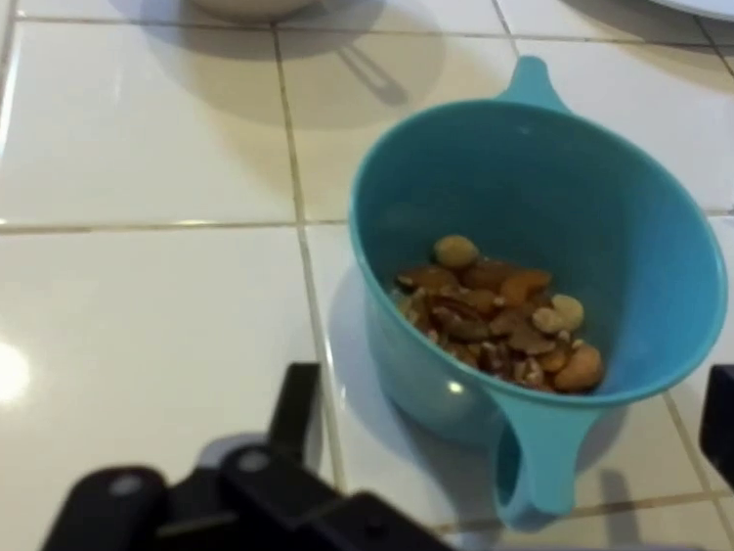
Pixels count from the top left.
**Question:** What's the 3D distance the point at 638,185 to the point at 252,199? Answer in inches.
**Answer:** Approximately 5.0 inches.

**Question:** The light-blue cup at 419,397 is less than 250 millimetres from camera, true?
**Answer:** Yes

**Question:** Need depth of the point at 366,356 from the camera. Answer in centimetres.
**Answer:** I'd say 22.1 centimetres.

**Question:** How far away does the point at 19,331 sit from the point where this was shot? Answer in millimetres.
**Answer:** Looks like 208 millimetres.

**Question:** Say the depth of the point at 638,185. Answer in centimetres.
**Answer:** The depth is 20.2 centimetres.

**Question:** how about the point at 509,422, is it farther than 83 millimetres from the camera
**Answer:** Yes

